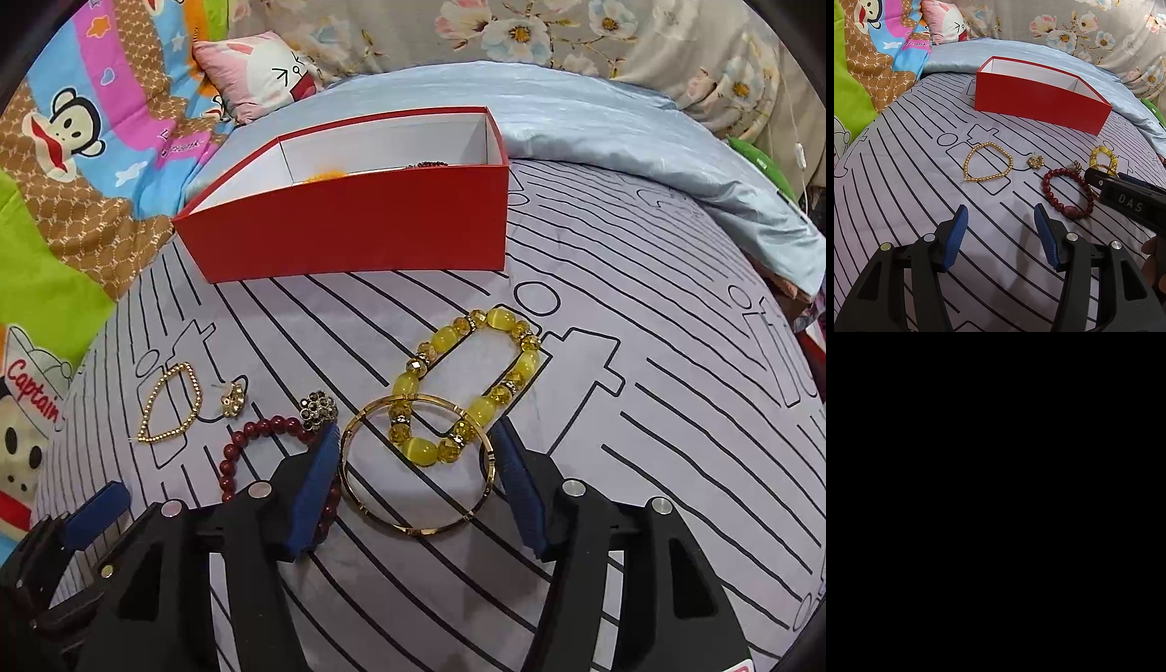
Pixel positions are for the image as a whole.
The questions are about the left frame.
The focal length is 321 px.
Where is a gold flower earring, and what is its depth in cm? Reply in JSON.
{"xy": [234, 403], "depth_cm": 14.0}
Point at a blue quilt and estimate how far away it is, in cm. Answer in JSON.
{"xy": [594, 119], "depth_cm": 32.9}
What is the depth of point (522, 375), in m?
0.135
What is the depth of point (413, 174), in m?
0.137
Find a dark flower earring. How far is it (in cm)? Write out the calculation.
Position in the image: (318, 412)
Edges: (300, 420), (335, 400)
Span in the image = sqrt((335 - 300)**2 + (420 - 400)**2) = 40 px
Real span ~ 1.7 cm
Depth = focal length * real span / span in the image = 321 * 1.7 / 40 = 13.6 cm
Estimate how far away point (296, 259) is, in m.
0.191
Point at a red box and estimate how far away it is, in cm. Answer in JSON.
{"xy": [351, 228], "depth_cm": 16.7}
